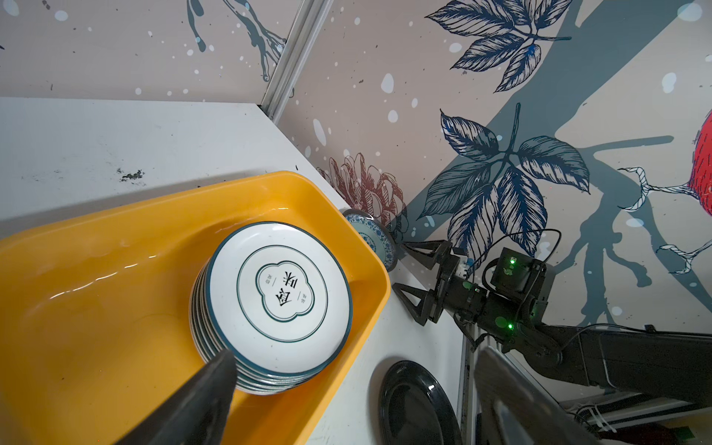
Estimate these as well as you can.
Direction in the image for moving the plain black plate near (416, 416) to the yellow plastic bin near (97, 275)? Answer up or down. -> up
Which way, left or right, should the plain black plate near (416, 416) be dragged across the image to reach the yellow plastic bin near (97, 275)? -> left
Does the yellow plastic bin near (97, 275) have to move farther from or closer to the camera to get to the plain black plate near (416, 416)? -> farther
